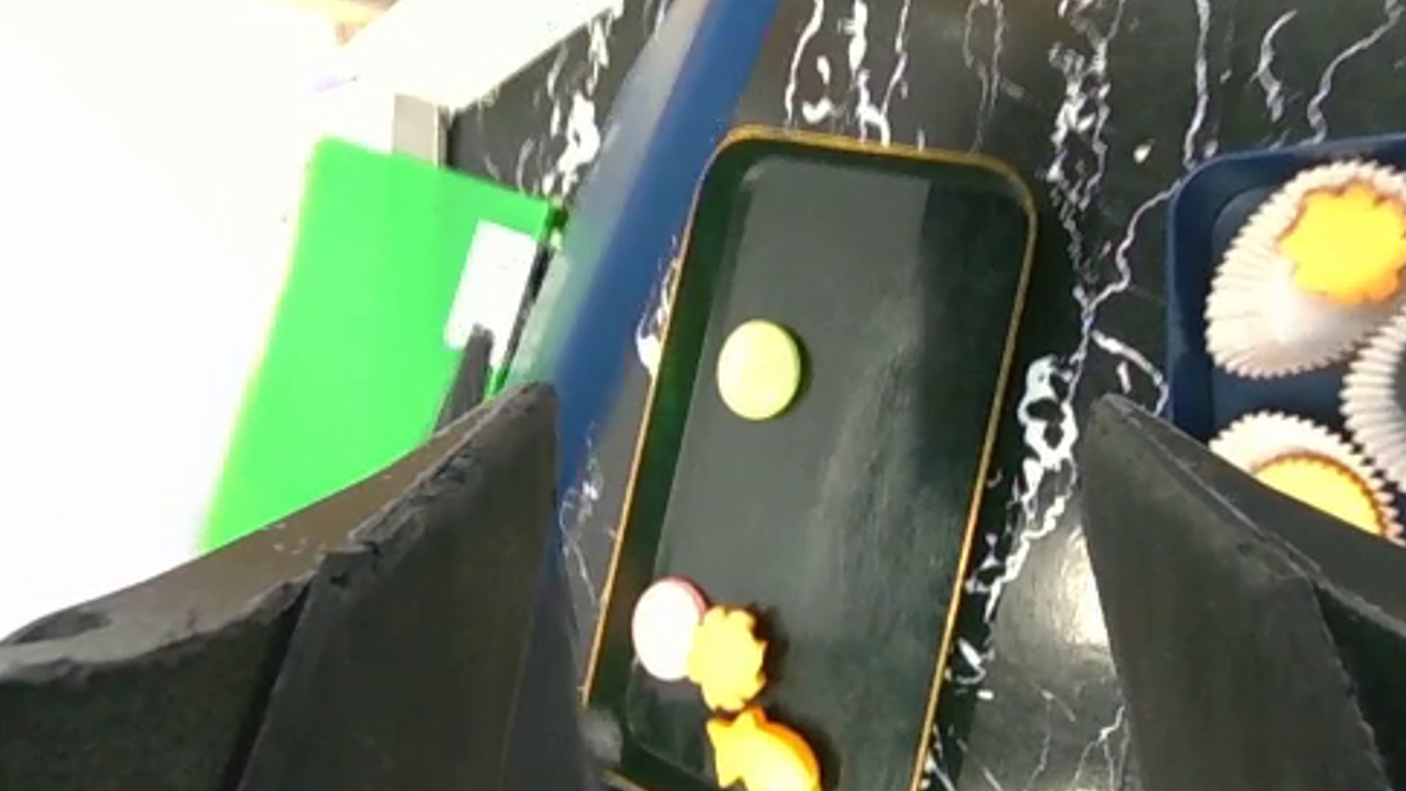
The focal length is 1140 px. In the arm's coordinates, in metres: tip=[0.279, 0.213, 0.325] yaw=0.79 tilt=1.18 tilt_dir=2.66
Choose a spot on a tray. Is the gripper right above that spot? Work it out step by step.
Tray: at (868, 291)
Where the gripper would land: (1334, 476)
Offset right in the image ≈ -0.187 m
Offset up in the image ≈ 0.088 m
Image right, in the arm's axes = (cos(yaw), sin(yaw)) = (cos(0.79), sin(0.79)) = (0.704, 0.710)
Image up, in the arm's axes = (-sin(yaw), cos(yaw)) = (-0.710, 0.704)
Move = offset right × image right + offset up × image up = -0.187 × (0.704, 0.710) + 0.088 × (-0.710, 0.704) = (-0.194, -0.071) m
Target = tip + move = (0.279, 0.213) + (-0.194, -0.071) = (0.085, 0.142) m
Distance to move = √((-0.194)² + (-0.071)²) = 0.207 m
Lined up (within 0.02 m)? 0.207 ≥ 0.02, so no
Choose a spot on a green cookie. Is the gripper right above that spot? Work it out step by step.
Green cookie: at (758, 372)
Where the gripper would land: (1334, 476)
Offset right in the image ≈ -0.242 m
Offset up in the image ≈ 0.055 m
Image right, in the arm's axes = (cos(yaw), sin(yaw)) = (cos(0.79), sin(0.79)) = (0.704, 0.710)
Image up, in the arm's axes = (-sin(yaw), cos(yaw)) = (-0.710, 0.704)
Move = offset right × image right + offset up × image up = -0.242 × (0.704, 0.710) + 0.055 × (-0.710, 0.704) = (-0.209, -0.133) m
Target = tip + move = (0.279, 0.213) + (-0.209, -0.133) = (0.070, 0.080) m
Distance to move = √((-0.209)² + (-0.133)²) = 0.248 m
Lined up (within 0.02 m)? 0.248 ≥ 0.02, so no
